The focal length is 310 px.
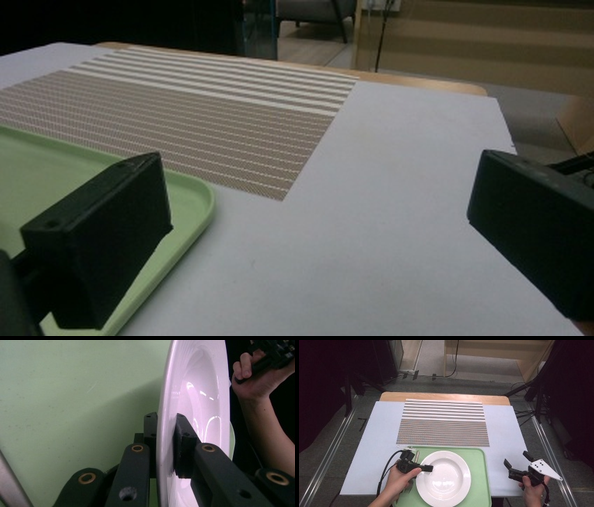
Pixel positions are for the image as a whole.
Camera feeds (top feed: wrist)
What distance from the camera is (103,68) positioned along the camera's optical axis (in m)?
0.486

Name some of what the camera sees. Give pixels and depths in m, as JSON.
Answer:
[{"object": "mat", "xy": [197, 113], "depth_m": 0.357}]

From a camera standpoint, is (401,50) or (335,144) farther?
(401,50)

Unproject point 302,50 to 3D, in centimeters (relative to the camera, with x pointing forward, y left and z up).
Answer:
(300.2, -5.4, 115.3)

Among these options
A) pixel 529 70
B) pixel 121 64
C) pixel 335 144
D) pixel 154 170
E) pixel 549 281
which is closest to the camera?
pixel 549 281

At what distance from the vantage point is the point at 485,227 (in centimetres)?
7.5

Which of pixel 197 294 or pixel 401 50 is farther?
pixel 401 50

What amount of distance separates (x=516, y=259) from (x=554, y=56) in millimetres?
1650

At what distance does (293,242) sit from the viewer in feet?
0.673

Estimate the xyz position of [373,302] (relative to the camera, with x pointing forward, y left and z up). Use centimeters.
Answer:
(17.0, -4.3, -7.6)

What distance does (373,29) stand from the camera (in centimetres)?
141.8

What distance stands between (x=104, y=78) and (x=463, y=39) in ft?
4.635

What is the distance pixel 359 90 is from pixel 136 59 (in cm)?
38.9

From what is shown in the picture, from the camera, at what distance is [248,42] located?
1.826m

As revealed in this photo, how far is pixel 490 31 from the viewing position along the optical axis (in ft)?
4.213

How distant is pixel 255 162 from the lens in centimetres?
27.9

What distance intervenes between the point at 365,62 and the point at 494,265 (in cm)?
145.9

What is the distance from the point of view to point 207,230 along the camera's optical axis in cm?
21.5
